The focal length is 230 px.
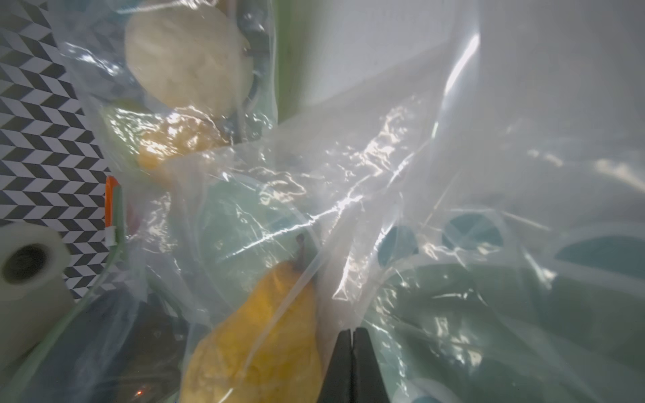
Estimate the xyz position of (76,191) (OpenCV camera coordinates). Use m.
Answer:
(-0.516, -0.030, 0.452)

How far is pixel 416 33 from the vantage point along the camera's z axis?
0.282ft

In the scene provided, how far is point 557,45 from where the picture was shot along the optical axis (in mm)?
63

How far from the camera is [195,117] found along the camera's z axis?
148 millimetres

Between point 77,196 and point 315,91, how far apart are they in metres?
0.611

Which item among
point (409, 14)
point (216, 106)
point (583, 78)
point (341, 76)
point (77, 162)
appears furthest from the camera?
point (77, 162)

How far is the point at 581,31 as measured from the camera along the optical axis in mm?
61

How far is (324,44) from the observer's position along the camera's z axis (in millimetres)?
116

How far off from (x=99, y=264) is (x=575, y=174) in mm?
760

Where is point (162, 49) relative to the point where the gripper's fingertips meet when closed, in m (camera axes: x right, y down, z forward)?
(-0.098, -0.131, 0.028)

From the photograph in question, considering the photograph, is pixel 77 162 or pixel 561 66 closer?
pixel 561 66

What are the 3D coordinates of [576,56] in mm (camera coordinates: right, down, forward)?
(66, -38, 61)

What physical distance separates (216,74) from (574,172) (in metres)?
0.166

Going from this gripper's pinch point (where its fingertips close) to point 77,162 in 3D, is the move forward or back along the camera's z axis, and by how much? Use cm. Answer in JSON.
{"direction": "forward", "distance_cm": 34.7}

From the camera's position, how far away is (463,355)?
0.309 feet

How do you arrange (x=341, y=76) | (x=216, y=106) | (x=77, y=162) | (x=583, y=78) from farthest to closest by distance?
(x=77, y=162) > (x=216, y=106) > (x=341, y=76) > (x=583, y=78)

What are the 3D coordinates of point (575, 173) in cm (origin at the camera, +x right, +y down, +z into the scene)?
(6.6, -0.9, 6.1)

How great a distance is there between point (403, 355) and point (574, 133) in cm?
10.0

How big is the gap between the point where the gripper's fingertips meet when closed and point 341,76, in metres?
0.111

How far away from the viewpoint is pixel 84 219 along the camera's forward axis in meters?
0.473

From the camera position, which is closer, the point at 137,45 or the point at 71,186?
the point at 137,45

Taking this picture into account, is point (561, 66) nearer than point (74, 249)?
Yes

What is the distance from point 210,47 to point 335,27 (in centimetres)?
7.2

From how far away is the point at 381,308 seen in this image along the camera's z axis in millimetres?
112

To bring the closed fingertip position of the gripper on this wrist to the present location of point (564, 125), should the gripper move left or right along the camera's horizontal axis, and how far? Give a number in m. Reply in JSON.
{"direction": "right", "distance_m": 0.058}

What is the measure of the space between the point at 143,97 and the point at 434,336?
21.5cm

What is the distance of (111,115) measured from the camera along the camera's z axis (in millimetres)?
155
